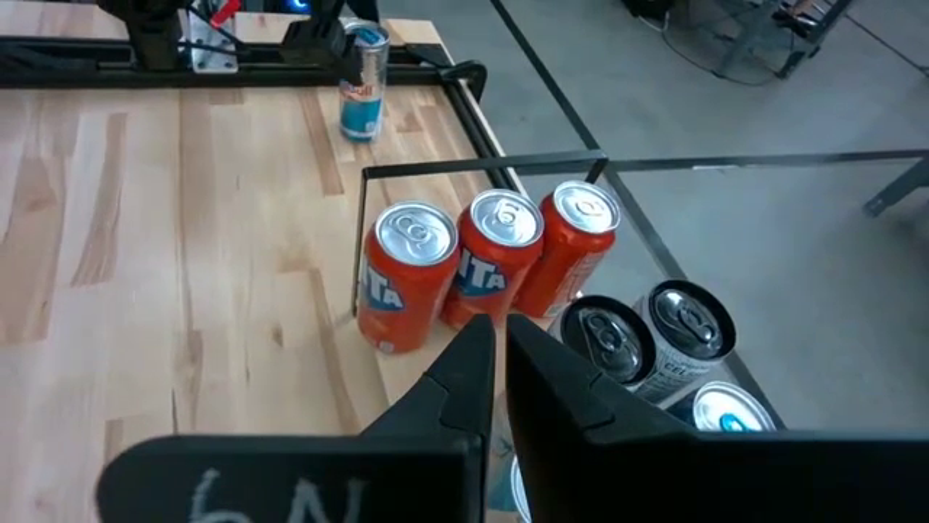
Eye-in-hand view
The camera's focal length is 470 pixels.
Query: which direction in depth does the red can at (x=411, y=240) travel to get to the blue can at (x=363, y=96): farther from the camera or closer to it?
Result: Farther
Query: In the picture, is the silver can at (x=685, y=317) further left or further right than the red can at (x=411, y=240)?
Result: Right
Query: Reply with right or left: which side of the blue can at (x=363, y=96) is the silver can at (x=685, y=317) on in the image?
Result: Right
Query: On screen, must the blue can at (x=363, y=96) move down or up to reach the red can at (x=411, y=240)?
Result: Down
